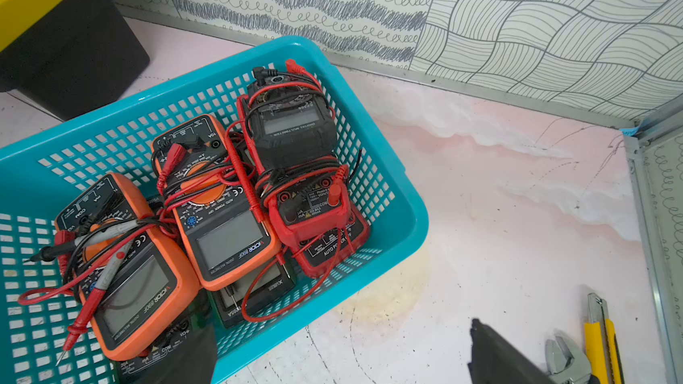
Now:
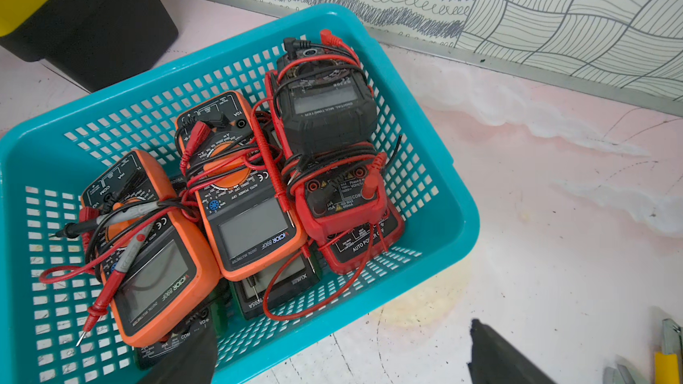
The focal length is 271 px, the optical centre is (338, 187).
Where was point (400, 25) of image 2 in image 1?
[360, 51]
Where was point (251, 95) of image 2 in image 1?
[224, 118]
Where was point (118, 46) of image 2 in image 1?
[89, 74]
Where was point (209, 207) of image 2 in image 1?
[187, 222]
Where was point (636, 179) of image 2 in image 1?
[563, 177]
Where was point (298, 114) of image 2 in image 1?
[268, 134]
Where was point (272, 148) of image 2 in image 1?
[246, 165]
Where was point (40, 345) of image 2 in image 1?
[17, 368]
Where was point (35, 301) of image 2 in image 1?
[11, 325]
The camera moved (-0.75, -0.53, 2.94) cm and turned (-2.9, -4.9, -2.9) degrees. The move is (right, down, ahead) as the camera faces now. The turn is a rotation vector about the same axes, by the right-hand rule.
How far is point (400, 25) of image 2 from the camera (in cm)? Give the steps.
Same point in image 1: (360, 51)
Lens distortion: small, but non-square pixels can throw off triangulation
Depth by eye ≈ 40.8 cm
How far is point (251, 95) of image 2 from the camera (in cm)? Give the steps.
Same point in image 1: (224, 118)
Lens distortion: small
Corrected for the turn = (224, 118) rotated by (2.9, 4.9, 2.9) degrees = (253, 101)
Parallax in y = 101 - 95 = 6 px, too small to triangulate
Depth by eye ≈ 31.1 cm
